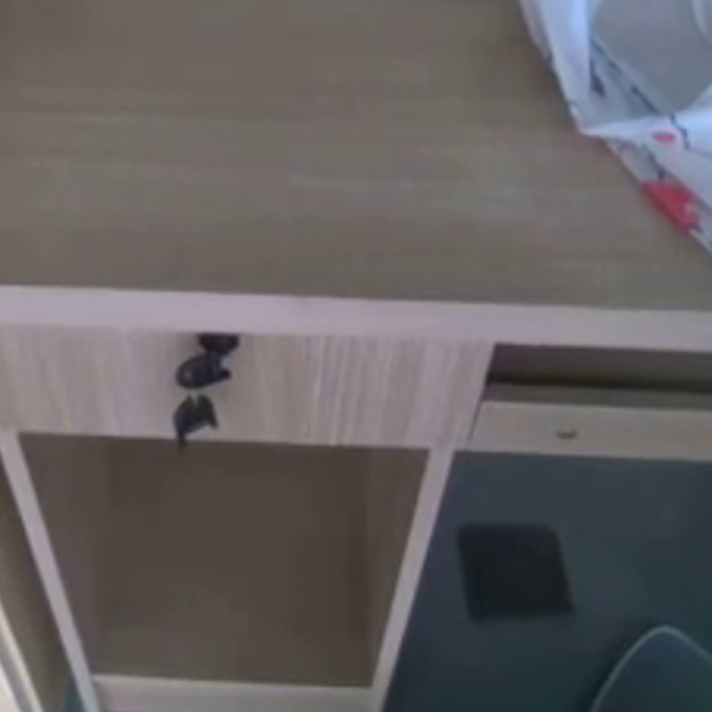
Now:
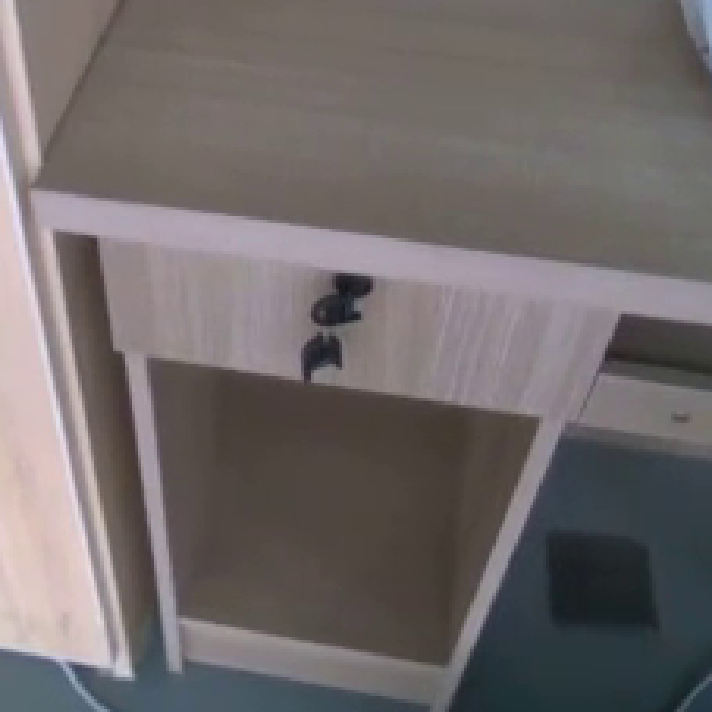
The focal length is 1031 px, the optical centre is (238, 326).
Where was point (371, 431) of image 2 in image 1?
[271, 453]
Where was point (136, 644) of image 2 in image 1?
[51, 708]
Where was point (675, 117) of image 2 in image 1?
[529, 130]
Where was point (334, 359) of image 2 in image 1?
[207, 419]
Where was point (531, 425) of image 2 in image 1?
[421, 455]
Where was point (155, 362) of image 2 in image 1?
[26, 436]
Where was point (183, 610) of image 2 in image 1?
[96, 668]
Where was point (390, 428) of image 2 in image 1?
[289, 448]
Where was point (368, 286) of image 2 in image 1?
[234, 343]
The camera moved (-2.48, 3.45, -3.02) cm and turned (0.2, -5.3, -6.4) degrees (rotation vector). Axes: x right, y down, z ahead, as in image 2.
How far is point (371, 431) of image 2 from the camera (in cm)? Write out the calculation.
Match in image 1: (271, 453)
Lens distortion: small
Without the rotation = (271, 453) rotated by (-0.2, 5.3, 6.4) degrees = (352, 466)
Disparity in y = 466 - 431 = 35 px
Pixels from centre = 466 - 326 = 140 px
Depth = (focal length * move down - pixels from centre * move ahead) / disparity = (1031 * 3.45 - 140 * (-3.02)) / 35 = (3556.95 - (-422.8)) / 35 = 3979.75 / 35 = 113.7 cm
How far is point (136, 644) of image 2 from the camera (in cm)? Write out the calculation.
Match in image 1: (51, 708)
Lens distortion: small
Without the rotation = (51, 708) rotated by (-0.2, 5.3, 6.4) degrees = (107, 689)
Disparity in y = 689 - 644 = 45 px
Pixels from centre = 689 - 326 = 363 px
Depth = (focal length * move down - pixels from centre * move ahead) / disparity = (1031 * 3.45 - 363 * (-3.02)) / 45 = (3556.95 - (-1096.26)) / 45 = 4653.21 / 45 = 103.4 cm
